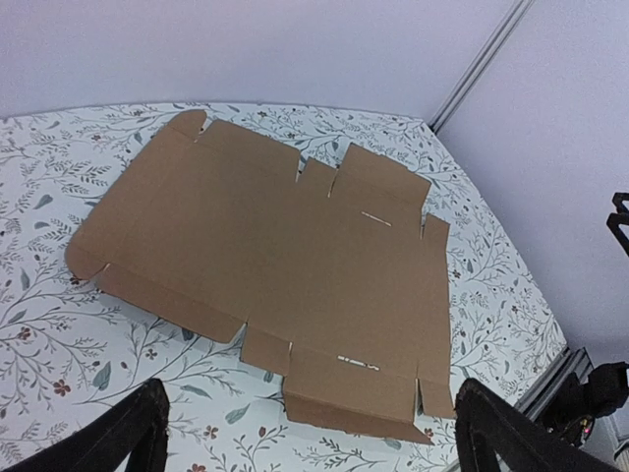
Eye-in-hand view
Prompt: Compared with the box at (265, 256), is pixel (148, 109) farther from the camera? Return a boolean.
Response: true

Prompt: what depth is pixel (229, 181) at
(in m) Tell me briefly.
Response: From the lens, pixel (229, 181) is about 0.492 m away.

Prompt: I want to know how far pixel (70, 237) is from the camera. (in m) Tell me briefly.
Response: Pixel (70, 237) lies at roughly 0.346 m from the camera.

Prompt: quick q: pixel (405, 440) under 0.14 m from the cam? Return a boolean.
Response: false

